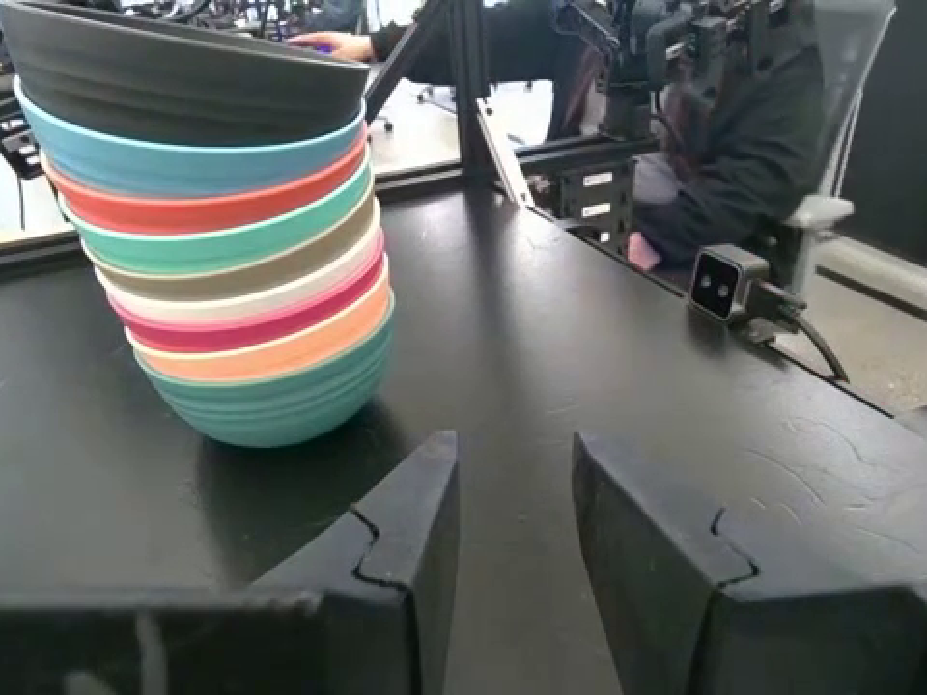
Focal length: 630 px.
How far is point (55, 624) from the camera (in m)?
0.035
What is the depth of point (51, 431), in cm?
40.8
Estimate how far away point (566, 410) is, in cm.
38.6
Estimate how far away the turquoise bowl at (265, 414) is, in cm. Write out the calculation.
True span ≈ 12.3 cm
Opposite edges: (173, 409), (388, 362)
Span in the image = √((388 − 173)² + (409 − 362)²) = 220 px
Depth = focal length × true span / span in the image = 630 × 12.3 / 220 = 35.2 cm
